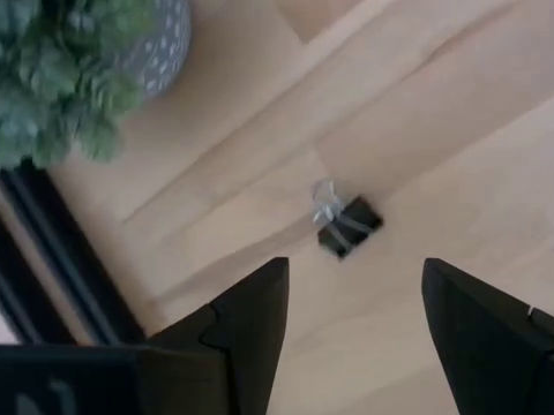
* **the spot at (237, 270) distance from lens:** 0.227m
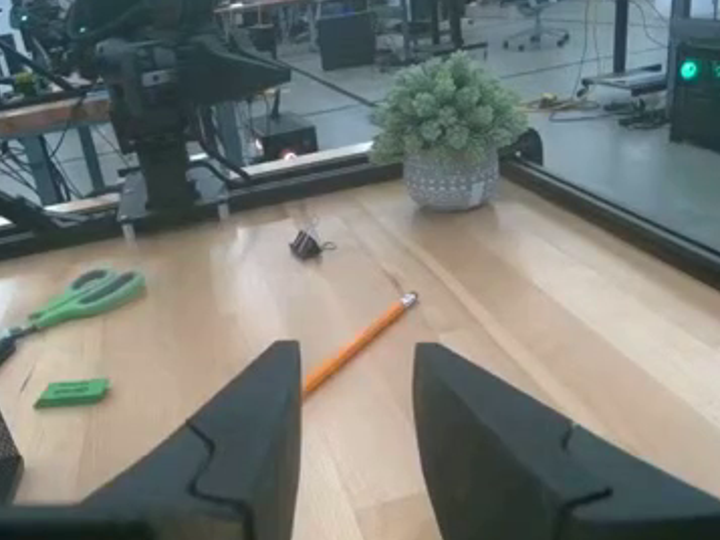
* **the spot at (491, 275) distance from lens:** 0.519m
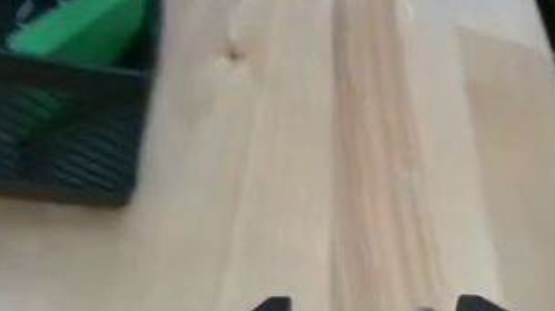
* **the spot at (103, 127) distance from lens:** 0.111m
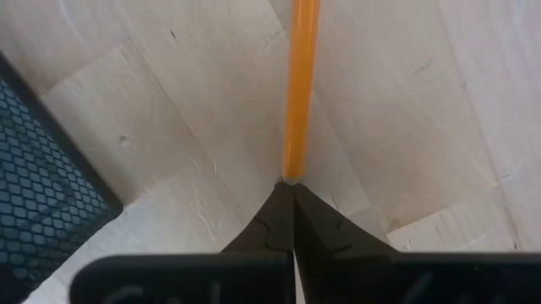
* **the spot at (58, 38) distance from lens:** 0.085m
